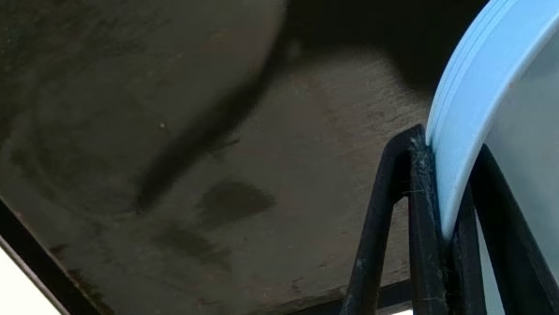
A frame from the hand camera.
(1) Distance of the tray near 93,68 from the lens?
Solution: 258 mm
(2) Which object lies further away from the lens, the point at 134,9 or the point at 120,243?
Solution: the point at 120,243
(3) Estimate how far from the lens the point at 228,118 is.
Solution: 250 mm
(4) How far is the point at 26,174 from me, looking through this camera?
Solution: 295 mm
